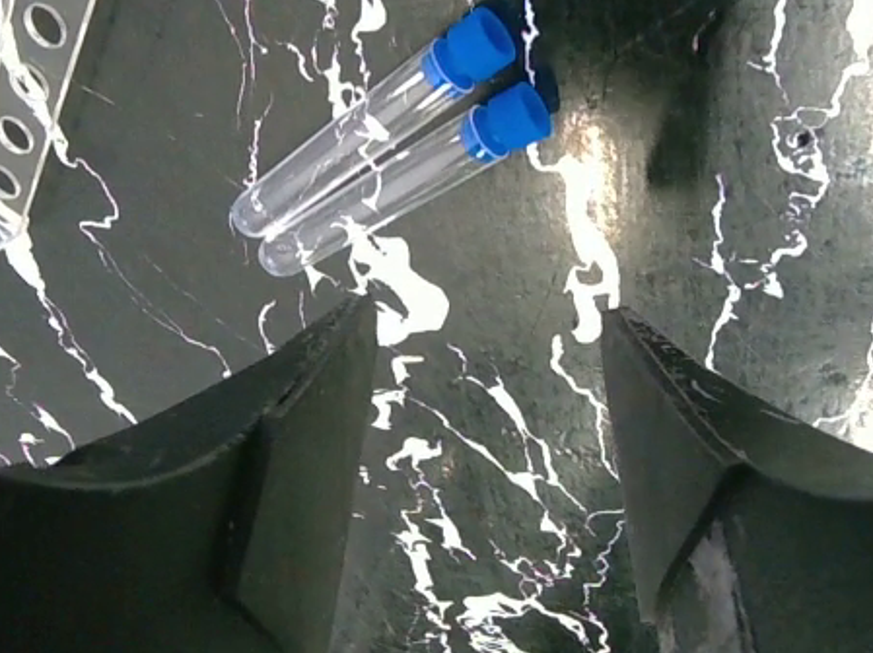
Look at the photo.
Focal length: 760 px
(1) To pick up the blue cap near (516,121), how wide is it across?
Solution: 0.011 meters
